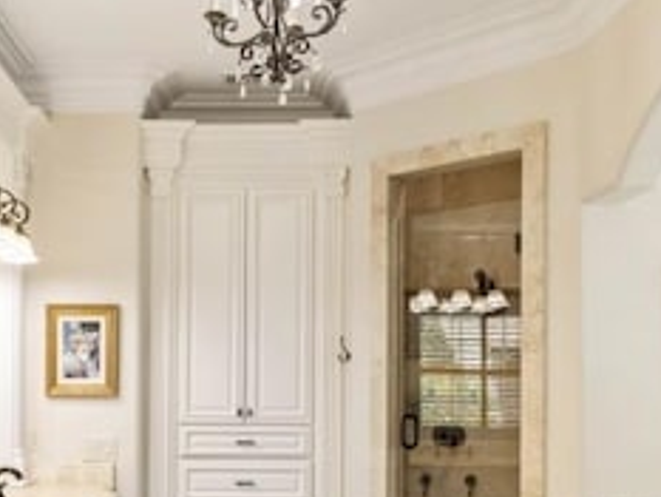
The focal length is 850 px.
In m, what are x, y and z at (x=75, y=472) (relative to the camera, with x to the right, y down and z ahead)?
(-1.25, 1.09, 3.91)

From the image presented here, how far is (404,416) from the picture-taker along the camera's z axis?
415 centimetres

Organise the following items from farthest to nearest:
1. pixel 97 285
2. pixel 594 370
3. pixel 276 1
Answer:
1. pixel 97 285
2. pixel 594 370
3. pixel 276 1

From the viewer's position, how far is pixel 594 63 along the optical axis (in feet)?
11.7

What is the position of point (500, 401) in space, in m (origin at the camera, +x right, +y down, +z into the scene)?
(0.79, 0.74, 4.09)

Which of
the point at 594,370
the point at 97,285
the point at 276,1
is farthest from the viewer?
the point at 97,285

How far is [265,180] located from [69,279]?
3.64 ft

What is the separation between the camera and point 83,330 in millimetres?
4048

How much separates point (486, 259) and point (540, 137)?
685mm

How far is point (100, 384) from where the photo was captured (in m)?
4.01

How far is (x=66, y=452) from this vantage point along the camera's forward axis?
3935mm

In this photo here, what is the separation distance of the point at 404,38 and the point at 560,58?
0.68m

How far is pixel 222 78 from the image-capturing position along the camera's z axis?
14.5 ft

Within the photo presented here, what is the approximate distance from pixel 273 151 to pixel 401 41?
32.7 inches

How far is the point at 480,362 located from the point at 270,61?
2115 millimetres

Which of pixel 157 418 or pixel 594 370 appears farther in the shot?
pixel 157 418

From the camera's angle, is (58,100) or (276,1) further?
(58,100)

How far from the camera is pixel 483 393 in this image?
414cm

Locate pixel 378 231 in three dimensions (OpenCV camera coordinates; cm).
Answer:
(21, -7, 419)

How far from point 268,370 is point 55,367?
1063mm

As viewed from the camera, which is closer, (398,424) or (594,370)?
(594,370)

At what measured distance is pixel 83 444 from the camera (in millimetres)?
3956

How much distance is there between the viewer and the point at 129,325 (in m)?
4.07
